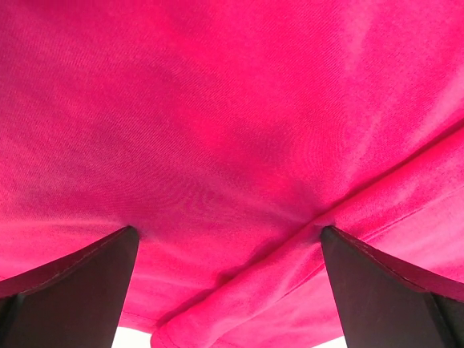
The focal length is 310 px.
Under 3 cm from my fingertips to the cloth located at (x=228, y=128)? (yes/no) no
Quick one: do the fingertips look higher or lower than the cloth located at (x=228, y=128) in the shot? lower
